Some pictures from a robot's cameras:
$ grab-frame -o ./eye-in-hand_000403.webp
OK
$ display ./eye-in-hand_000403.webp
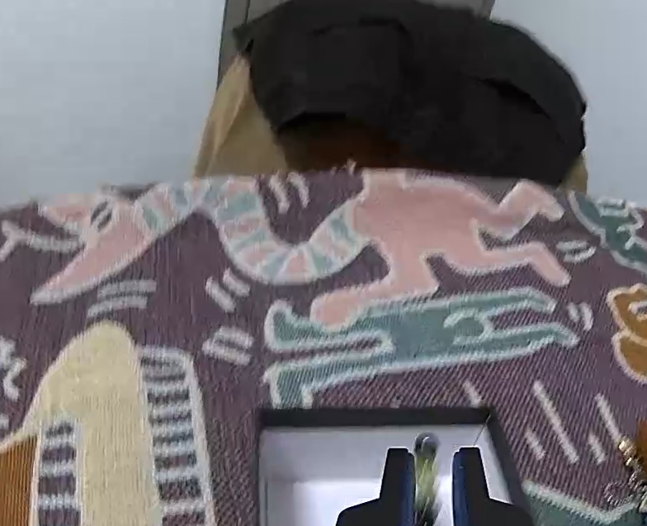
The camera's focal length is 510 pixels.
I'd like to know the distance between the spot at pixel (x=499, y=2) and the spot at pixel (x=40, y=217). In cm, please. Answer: 164.0 centimetres
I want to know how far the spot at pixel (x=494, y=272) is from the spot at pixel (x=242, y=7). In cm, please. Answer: 133.2 centimetres
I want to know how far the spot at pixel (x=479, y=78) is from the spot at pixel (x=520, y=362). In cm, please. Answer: 42.6 centimetres
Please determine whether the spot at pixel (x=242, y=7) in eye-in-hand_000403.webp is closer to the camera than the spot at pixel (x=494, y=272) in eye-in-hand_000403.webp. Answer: no
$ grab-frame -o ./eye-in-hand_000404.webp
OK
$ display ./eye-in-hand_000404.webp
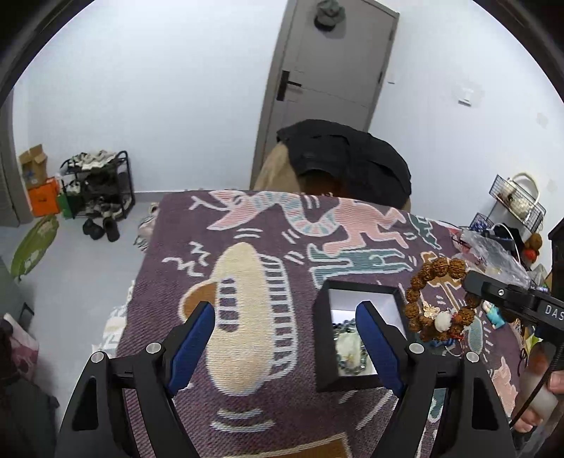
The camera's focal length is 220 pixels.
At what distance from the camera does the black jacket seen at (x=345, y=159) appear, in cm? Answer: 61.0 centimetres
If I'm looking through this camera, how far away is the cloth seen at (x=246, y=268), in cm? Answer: 30.4 centimetres
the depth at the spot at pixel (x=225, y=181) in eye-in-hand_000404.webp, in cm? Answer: 164.4 centimetres
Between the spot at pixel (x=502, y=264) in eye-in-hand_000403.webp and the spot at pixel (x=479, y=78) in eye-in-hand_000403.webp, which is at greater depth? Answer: the spot at pixel (x=479, y=78) in eye-in-hand_000403.webp
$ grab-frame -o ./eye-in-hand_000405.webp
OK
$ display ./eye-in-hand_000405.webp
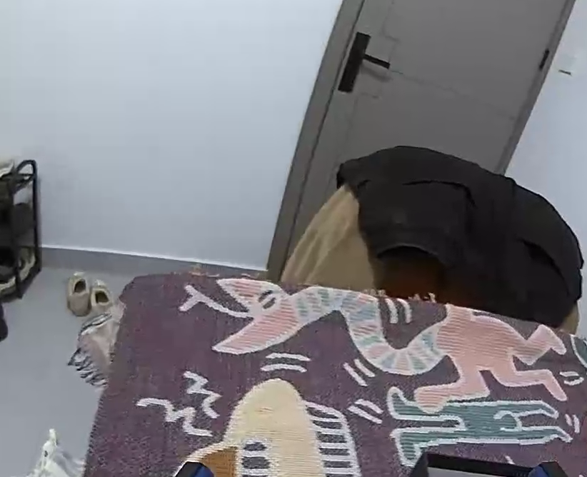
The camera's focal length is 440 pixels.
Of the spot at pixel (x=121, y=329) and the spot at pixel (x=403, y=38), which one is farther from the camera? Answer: the spot at pixel (x=403, y=38)
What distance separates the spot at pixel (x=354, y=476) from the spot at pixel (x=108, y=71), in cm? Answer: 158.2 centimetres
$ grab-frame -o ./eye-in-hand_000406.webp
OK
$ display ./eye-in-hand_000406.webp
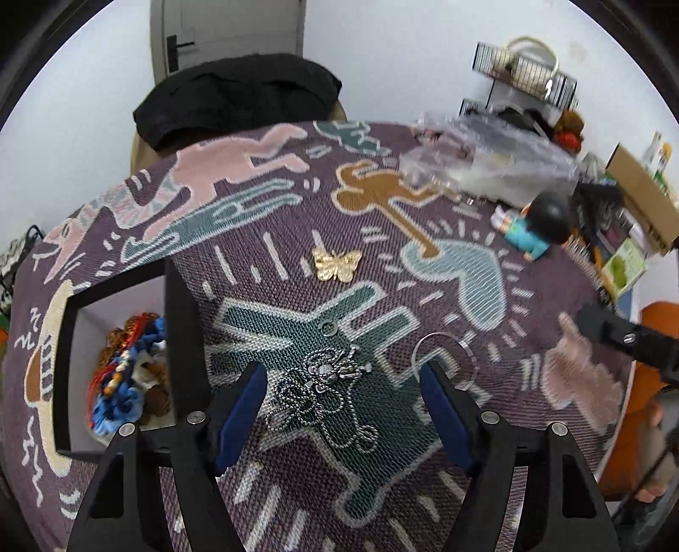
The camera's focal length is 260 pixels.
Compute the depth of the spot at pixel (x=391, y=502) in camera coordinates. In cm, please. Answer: 11.6 centimetres
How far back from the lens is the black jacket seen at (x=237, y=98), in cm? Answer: 40.9 centimetres
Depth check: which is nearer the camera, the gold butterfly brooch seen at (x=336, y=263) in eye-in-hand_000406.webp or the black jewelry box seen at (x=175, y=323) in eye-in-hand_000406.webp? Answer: the black jewelry box
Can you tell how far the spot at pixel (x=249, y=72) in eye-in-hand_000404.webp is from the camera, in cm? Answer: 110.5 centimetres
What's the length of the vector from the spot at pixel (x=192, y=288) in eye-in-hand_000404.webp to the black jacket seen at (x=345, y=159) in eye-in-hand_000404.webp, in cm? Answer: 56.6 centimetres
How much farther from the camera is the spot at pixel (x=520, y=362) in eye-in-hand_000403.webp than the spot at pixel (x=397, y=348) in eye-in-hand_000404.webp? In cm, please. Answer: 23.7 centimetres
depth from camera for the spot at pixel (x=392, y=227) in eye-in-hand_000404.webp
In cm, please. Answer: 47.7 centimetres
